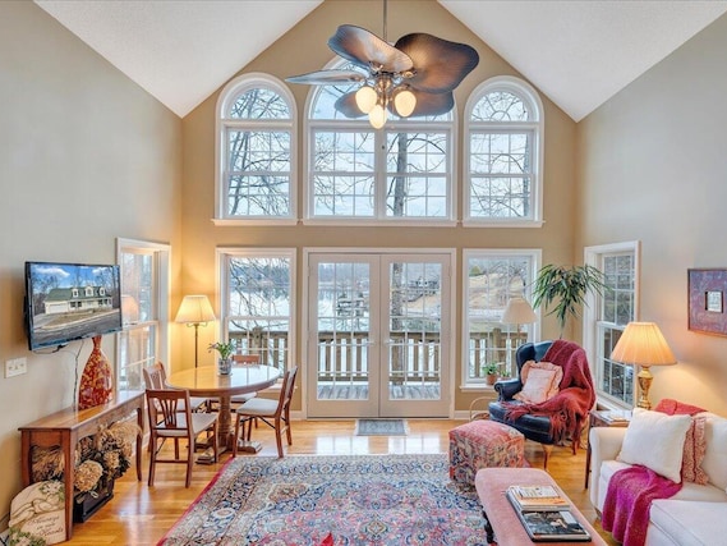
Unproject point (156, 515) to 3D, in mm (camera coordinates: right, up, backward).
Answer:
(-1533, -1804, -3181)

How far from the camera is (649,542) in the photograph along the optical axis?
91.9 inches

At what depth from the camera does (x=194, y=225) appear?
17.0 feet

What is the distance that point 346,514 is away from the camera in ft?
10.2

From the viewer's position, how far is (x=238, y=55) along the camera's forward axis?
4.85m

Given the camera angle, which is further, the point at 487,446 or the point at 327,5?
the point at 327,5

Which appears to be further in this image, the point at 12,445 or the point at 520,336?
the point at 520,336

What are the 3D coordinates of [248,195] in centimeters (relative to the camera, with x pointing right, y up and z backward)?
(-142, 96, -526)

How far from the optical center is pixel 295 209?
5.14 meters

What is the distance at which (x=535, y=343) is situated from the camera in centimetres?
476

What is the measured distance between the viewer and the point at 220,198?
17.0 feet

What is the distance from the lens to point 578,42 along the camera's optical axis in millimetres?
3923

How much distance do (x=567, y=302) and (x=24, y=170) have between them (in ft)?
15.7

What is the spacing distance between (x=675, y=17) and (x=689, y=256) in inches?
71.9

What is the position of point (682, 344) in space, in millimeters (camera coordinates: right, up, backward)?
(2496, -559, -3206)

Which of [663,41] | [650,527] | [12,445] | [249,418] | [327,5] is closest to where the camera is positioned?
[650,527]

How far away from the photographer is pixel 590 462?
3.36 meters

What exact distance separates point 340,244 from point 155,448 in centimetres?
279

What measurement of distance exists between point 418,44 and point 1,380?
332 centimetres

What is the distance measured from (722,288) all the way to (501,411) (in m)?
2.06

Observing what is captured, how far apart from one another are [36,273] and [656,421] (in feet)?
14.0

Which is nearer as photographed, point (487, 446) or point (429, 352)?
point (487, 446)

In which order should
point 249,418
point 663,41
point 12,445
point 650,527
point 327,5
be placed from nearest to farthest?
point 650,527, point 12,445, point 663,41, point 249,418, point 327,5
